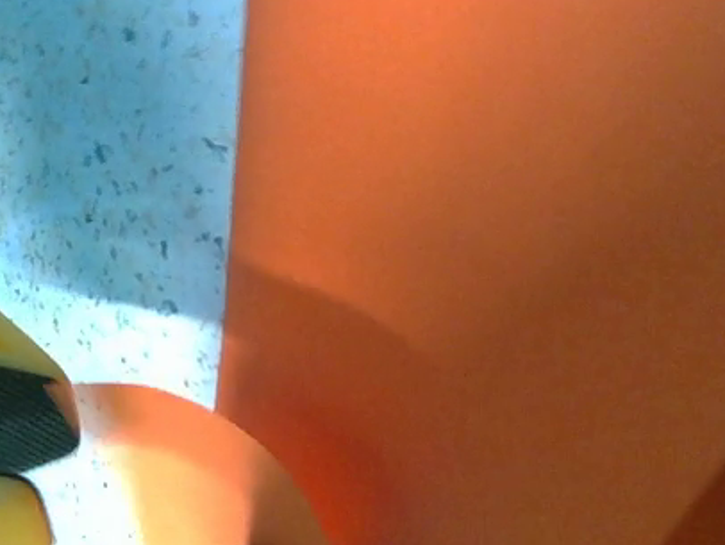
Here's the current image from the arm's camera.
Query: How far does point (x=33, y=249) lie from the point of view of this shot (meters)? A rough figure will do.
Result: 0.18 m.
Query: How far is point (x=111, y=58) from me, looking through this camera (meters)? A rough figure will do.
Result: I'd estimate 0.14 m.
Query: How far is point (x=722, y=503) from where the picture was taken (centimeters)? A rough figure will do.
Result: 7 cm.
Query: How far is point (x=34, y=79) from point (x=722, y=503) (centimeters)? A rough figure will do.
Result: Close to 16 cm.
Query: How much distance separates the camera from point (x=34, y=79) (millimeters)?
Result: The camera is 164 mm from point (x=34, y=79).
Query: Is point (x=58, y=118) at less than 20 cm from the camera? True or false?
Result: True
